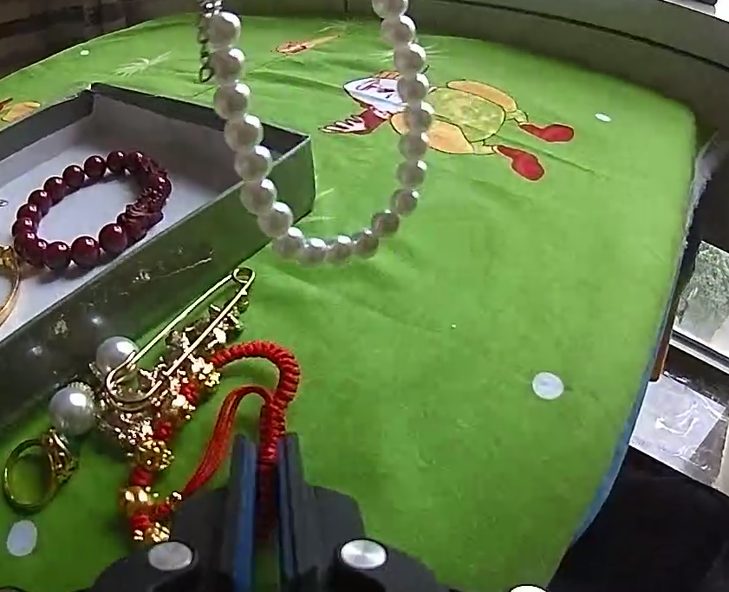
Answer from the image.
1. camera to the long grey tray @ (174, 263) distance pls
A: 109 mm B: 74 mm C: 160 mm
C: 160 mm
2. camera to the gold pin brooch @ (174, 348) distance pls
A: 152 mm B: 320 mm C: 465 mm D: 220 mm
A: 152 mm
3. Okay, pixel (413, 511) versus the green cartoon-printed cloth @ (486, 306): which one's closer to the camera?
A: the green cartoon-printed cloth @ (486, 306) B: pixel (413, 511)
B: pixel (413, 511)
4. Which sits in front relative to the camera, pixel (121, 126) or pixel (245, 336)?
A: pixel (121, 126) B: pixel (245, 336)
B: pixel (245, 336)
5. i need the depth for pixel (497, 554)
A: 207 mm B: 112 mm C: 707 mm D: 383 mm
B: 112 mm
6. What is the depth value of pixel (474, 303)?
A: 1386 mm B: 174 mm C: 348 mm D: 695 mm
B: 174 mm
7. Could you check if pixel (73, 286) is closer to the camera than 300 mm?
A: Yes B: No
A: Yes
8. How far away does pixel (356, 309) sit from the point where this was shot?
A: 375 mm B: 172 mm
B: 172 mm
